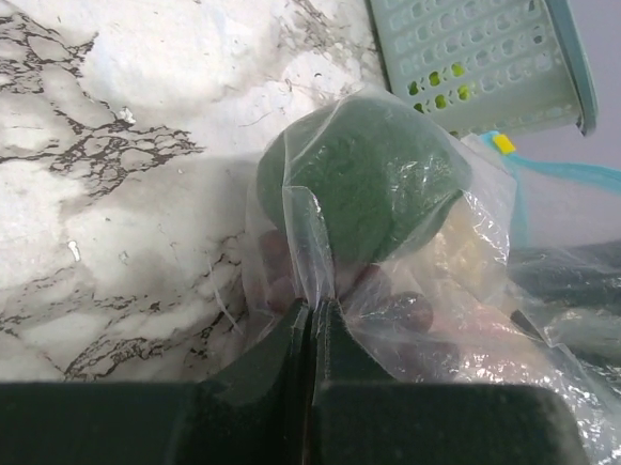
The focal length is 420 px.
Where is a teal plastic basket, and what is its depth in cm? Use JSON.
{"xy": [483, 62], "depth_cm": 37.4}
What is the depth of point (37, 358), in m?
0.121
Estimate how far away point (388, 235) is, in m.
0.156
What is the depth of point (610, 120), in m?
0.597
